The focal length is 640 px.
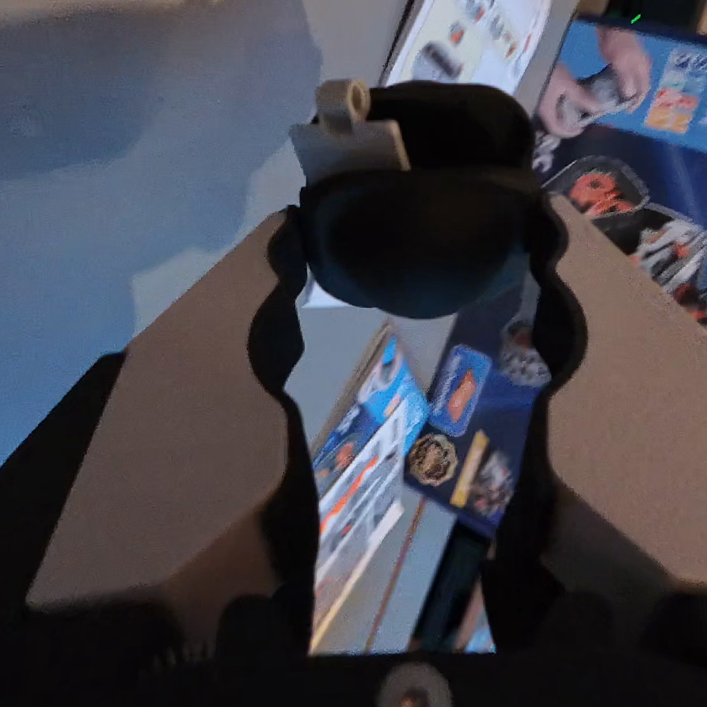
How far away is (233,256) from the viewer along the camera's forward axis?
0.11m

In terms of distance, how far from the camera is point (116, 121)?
5.37 inches

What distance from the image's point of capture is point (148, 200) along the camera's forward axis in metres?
0.15

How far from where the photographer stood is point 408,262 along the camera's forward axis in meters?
0.12

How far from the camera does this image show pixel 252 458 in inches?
3.14

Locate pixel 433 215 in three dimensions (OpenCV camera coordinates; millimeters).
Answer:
(15, -26, 114)

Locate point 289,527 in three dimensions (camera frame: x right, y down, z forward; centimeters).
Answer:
(-0.7, 1.9, 7.8)

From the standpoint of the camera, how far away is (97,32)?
12.3cm

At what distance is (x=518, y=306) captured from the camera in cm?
38.6

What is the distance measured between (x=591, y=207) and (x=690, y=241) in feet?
0.19

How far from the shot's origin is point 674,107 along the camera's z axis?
0.34 meters

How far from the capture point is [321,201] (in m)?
0.12

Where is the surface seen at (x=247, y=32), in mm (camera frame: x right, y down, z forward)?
(-26, -82, 154)
